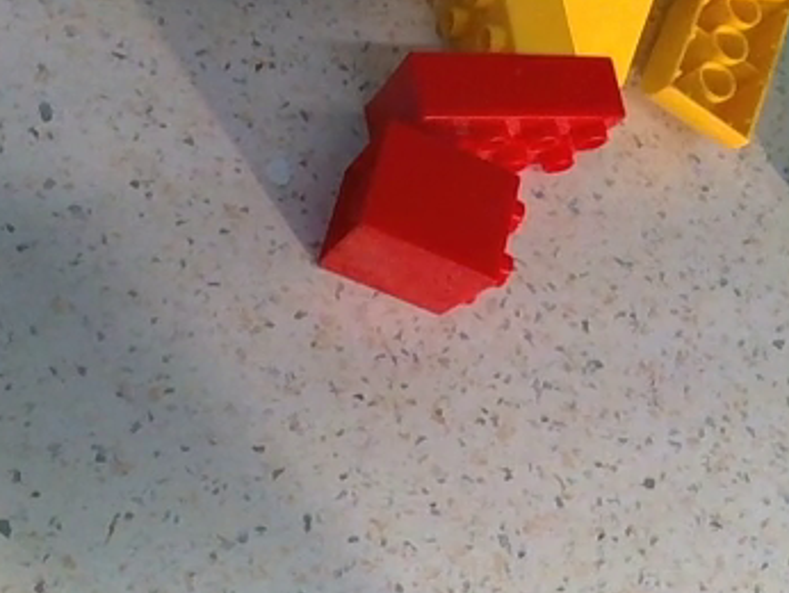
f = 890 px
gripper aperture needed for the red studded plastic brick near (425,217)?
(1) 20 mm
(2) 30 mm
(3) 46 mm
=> (3) 46 mm
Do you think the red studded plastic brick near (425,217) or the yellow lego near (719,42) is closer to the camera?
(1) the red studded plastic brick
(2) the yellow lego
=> (1) the red studded plastic brick
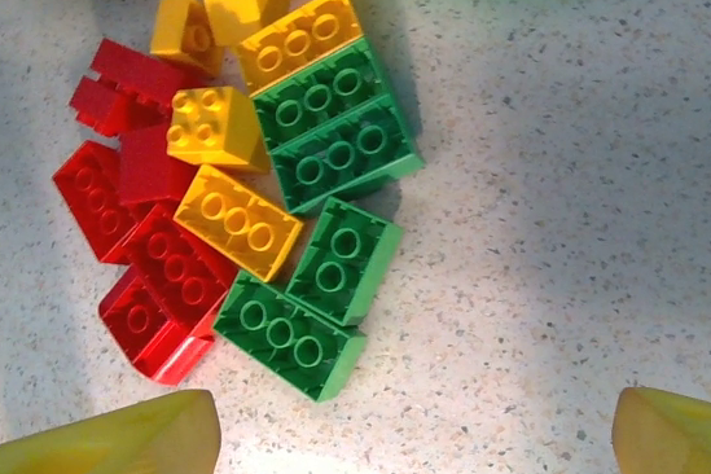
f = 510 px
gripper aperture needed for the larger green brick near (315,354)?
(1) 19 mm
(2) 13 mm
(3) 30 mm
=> (3) 30 mm
